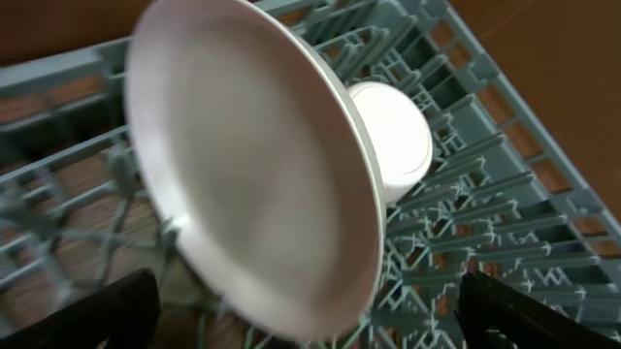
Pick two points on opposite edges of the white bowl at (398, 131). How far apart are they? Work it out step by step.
Actual size ≈ 9.3 cm
Edges: (380, 83), (414, 185)
Size in the image = √((414 − 380)² + (185 − 83)²) = 108 px
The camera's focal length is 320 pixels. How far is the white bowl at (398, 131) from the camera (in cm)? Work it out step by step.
Depth = focal length × actual size / size in the image = 320 × 9.3 / 108 = 27.6 cm
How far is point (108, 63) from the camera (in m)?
0.192
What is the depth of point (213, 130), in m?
0.184
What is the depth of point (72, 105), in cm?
19.7
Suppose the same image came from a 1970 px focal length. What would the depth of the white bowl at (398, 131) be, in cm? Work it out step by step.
Depth = focal length × actual size / size in the image = 1970 × 9.3 / 108 = 169.6 cm
